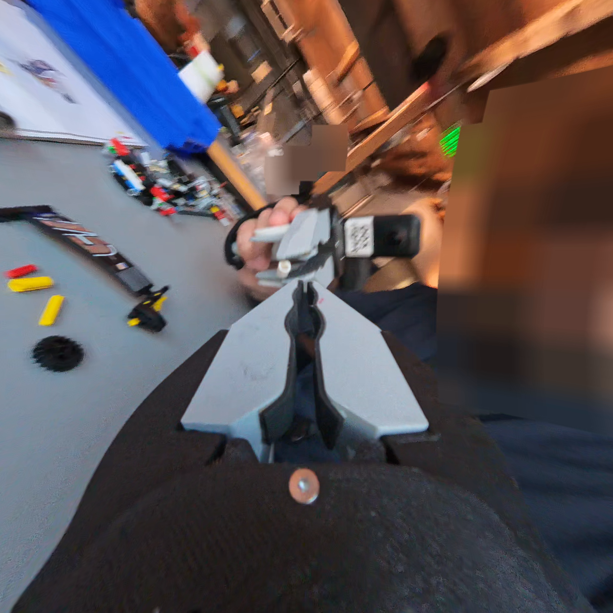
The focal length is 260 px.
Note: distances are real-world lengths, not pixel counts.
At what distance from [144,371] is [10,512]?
0.295 ft

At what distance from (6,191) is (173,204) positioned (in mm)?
184

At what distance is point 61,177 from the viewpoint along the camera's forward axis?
231 mm

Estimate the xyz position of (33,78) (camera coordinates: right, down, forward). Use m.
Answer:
(-0.299, -0.250, 0.282)

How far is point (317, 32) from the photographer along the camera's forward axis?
16.032 ft

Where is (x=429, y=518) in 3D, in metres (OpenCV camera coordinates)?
(0.022, 0.038, 0.045)

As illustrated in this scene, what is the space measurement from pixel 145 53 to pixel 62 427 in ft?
1.96

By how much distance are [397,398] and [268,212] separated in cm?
21.6

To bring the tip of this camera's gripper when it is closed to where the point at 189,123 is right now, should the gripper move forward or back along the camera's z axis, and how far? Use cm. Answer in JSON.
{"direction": "forward", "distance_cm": 33.4}

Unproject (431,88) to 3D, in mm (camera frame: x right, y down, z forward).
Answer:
(1620, -2831, 3341)

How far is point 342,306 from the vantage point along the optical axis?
0.11 metres

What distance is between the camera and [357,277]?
1.10 metres

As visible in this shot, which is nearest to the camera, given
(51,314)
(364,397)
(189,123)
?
(364,397)

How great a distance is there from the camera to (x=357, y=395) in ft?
0.23

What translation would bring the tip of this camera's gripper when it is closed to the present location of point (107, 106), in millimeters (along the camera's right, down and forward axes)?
(-312, -299, 251)

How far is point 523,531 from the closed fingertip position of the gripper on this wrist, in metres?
0.13

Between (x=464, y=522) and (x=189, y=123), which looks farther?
(x=189, y=123)

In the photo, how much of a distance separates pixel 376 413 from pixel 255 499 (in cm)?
3.5

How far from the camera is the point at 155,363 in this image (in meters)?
0.20

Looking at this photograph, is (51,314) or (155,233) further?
(155,233)

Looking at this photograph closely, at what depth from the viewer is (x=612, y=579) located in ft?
0.56

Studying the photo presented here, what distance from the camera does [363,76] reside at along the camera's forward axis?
4761 mm

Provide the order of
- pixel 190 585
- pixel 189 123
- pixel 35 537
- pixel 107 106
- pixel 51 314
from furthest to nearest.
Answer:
pixel 189 123
pixel 107 106
pixel 51 314
pixel 35 537
pixel 190 585

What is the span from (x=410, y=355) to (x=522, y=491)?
0.796 feet

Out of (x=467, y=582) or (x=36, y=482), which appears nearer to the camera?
(x=467, y=582)

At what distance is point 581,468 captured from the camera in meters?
0.22

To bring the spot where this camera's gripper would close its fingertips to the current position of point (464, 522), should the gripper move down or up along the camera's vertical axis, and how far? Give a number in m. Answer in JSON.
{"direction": "down", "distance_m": 0.053}
